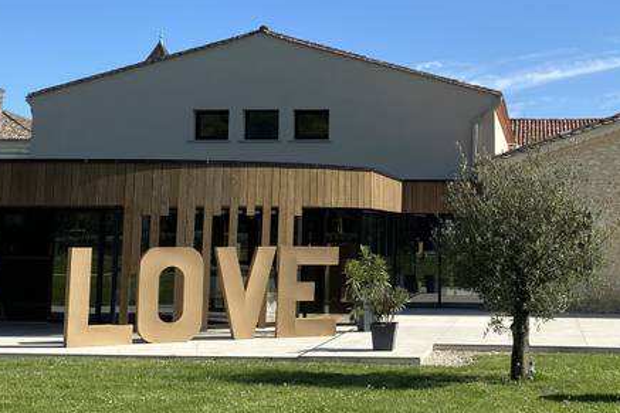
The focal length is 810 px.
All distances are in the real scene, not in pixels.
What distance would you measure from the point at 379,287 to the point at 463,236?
129 inches

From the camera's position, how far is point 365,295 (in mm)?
14590

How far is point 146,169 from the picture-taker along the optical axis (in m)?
17.3

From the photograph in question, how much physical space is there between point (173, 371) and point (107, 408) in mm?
2845

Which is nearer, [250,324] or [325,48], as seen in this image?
[250,324]

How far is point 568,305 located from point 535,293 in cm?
75

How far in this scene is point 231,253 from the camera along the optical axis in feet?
53.8

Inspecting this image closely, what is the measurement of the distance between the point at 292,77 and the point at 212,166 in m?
9.89

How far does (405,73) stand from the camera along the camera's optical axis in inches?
1005

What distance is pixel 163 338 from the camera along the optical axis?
16.0 metres

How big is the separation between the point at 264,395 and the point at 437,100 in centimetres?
1660

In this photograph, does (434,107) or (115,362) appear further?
(434,107)

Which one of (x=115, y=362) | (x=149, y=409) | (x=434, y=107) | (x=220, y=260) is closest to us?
(x=149, y=409)

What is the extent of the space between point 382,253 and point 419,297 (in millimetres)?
3340

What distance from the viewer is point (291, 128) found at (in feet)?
86.9

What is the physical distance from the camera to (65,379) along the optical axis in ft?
38.9

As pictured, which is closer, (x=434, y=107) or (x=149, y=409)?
(x=149, y=409)

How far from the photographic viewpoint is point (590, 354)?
555 inches

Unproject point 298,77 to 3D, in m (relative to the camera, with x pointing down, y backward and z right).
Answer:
(-4.22, -26.57, -0.32)

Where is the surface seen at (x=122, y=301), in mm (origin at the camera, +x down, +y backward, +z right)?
(1858, -16778, -3615)

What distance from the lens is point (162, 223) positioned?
58.8 feet

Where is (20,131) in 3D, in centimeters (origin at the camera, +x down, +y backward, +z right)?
(-419, -4714, -1563)

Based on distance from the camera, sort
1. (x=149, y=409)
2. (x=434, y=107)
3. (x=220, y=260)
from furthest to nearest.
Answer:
(x=434, y=107), (x=220, y=260), (x=149, y=409)
